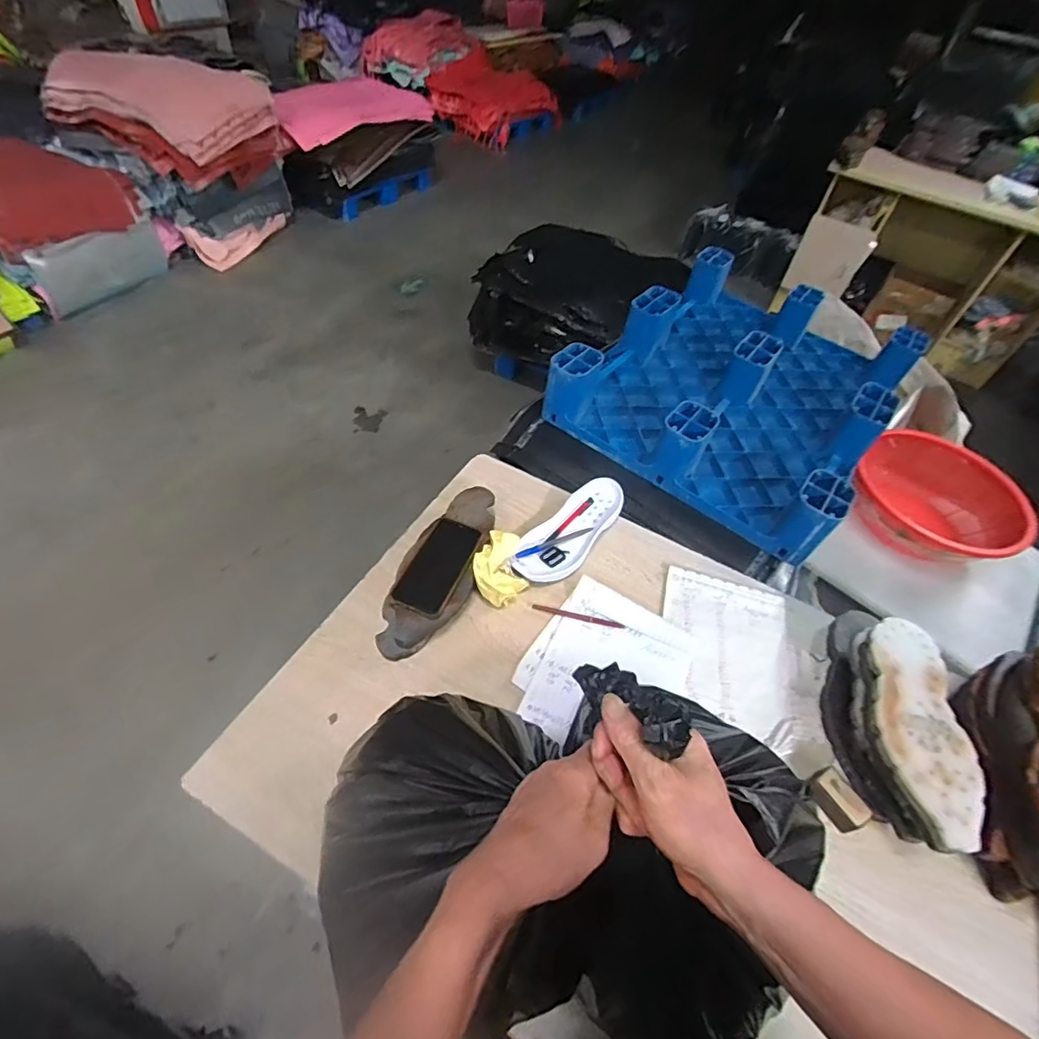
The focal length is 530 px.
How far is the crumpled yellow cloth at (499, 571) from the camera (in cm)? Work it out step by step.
Edge pixels: (497, 530), (497, 609)
True size ≈ 12.0 cm
Apparent size = 609 - 530 = 79 px
Depth = focal length * true size / apparent size = 530 * 12.0 / 79 = 80.5 cm
